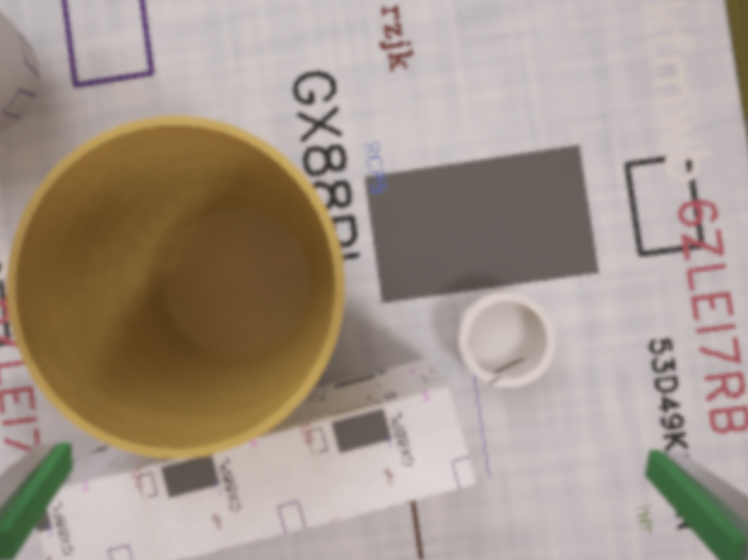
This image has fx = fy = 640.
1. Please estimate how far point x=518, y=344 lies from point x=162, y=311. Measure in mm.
129
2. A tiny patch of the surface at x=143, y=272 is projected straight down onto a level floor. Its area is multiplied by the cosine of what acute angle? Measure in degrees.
73
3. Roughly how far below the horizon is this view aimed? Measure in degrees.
88
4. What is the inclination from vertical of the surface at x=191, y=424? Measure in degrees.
2
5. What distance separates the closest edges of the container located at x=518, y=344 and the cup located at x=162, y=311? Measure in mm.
47
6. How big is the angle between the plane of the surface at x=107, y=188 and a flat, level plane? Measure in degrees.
87
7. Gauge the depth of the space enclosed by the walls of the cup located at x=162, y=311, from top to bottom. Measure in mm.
82
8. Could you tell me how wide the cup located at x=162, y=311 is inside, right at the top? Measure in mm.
78
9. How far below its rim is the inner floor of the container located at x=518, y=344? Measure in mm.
10
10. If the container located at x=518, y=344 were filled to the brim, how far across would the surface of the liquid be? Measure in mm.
27
